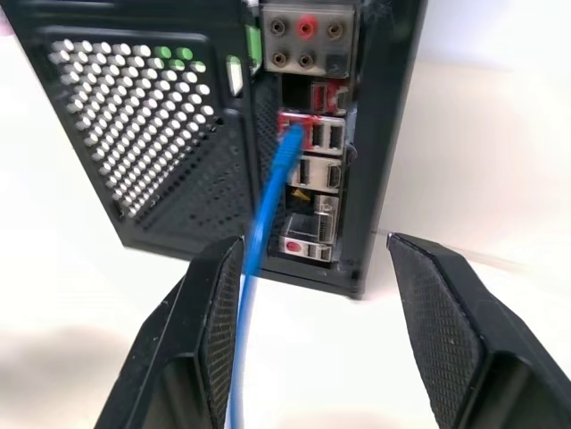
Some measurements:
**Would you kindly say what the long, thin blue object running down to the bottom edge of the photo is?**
It is a cable.

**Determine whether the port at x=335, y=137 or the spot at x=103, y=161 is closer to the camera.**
the port at x=335, y=137

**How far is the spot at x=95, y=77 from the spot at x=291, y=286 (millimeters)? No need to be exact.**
roughly 175 mm

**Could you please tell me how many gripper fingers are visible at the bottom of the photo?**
There are two gripper fingers visible.

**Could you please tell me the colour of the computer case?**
Black.

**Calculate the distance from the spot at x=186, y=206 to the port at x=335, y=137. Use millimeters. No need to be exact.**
roughly 108 mm

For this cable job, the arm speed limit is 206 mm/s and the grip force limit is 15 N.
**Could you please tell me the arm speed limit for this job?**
The arm speed limit is 206 mm/s.

